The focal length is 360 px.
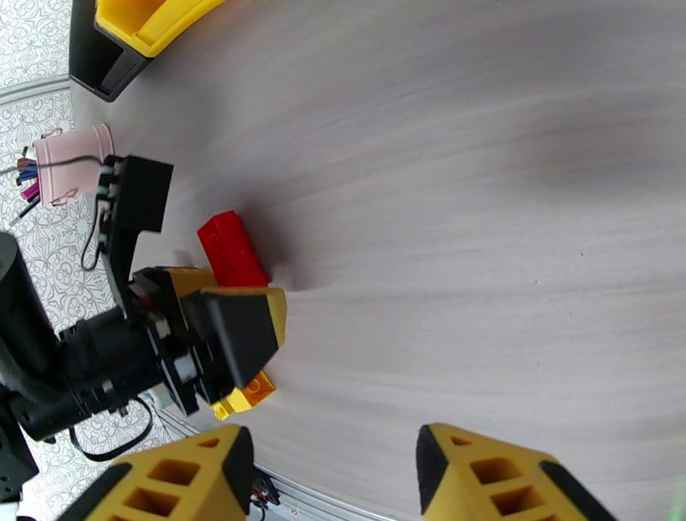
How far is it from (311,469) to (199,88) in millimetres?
375

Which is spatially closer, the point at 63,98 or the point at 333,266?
the point at 333,266

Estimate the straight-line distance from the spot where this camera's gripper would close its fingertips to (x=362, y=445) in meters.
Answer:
0.20

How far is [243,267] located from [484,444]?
8.20 inches

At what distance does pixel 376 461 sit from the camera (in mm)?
266

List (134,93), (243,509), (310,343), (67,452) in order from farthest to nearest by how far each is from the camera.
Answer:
(67,452) → (134,93) → (310,343) → (243,509)

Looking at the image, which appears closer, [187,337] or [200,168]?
[187,337]

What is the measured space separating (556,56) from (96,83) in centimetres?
39.4

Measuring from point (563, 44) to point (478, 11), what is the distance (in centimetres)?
4.1

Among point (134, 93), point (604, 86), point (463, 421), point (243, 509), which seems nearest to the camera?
point (243, 509)

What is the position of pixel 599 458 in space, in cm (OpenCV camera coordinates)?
(15.9, 11.9, 14.7)

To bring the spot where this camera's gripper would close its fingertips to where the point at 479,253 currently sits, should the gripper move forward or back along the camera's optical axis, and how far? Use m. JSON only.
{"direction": "forward", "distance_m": 0.075}

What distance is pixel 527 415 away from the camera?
17.3cm

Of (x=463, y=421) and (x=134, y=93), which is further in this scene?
(x=134, y=93)

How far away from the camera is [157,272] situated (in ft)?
0.77

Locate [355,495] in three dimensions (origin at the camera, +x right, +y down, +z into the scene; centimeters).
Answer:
(1.5, 23.2, 30.6)

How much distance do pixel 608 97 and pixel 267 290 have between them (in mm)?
210

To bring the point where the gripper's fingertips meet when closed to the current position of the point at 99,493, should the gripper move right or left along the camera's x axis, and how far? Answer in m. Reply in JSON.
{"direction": "left", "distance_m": 0.051}

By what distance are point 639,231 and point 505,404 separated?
0.399 ft

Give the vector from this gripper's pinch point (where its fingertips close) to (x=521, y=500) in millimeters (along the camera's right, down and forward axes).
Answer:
(37, 2, -33)

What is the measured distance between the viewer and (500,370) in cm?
17.7

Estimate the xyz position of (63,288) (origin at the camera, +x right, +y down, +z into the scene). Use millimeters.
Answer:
(-551, 47, 549)

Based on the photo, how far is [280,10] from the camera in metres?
0.18

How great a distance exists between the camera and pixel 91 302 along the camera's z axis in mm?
597

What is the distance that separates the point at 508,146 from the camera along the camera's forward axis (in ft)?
0.46

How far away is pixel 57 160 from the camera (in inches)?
12.53

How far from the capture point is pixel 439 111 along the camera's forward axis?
15.2 cm
